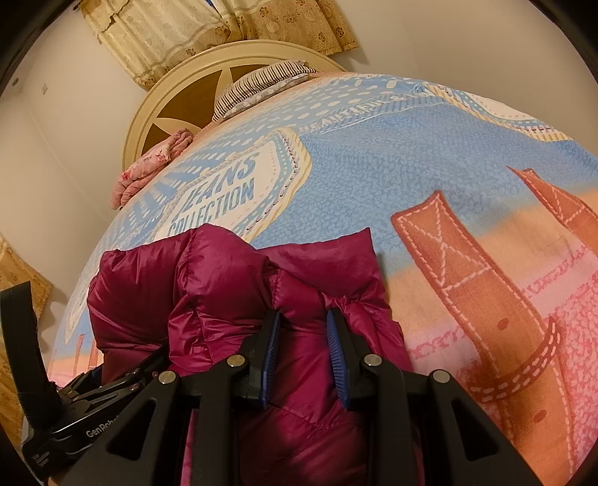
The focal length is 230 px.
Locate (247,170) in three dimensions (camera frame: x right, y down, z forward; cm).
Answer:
(-7.8, -12.4, 30.9)

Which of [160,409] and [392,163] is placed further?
[392,163]

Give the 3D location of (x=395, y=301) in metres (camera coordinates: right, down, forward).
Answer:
(0.048, 0.023, 0.110)

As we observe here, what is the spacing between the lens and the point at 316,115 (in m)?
0.36

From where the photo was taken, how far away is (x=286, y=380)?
95 millimetres

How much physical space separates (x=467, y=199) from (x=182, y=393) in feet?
0.61

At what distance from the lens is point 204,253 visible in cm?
11.8

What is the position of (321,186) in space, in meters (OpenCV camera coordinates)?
(0.019, -0.063, 0.203)

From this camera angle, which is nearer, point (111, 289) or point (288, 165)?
point (111, 289)

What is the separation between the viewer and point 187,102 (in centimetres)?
107.3

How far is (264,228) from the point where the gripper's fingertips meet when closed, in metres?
0.10

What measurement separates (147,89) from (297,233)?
166.6 cm

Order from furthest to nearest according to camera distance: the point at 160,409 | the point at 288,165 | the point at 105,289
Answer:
the point at 288,165 → the point at 105,289 → the point at 160,409

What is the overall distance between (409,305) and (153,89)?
1.69 m

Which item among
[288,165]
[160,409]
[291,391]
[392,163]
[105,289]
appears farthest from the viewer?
[288,165]

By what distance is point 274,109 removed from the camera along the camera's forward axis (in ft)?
1.92

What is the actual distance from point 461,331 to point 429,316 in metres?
0.02

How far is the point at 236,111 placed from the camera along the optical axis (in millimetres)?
944

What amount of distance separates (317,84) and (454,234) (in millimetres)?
784

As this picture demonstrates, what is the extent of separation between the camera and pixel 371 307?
0.369ft

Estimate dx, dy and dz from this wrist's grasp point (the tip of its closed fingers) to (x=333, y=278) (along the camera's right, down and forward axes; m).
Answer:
(0.016, -0.025, -0.012)

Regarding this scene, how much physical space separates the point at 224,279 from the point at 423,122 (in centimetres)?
26.5

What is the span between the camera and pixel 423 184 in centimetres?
15.1

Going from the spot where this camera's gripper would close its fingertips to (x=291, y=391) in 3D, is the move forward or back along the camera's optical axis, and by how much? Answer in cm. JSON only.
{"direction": "back", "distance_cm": 3.9}

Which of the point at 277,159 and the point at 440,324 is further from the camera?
the point at 277,159

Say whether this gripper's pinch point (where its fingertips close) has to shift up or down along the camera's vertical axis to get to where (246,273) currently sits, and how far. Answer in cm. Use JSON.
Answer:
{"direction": "up", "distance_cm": 2.8}

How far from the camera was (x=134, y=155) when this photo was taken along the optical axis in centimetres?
122.0
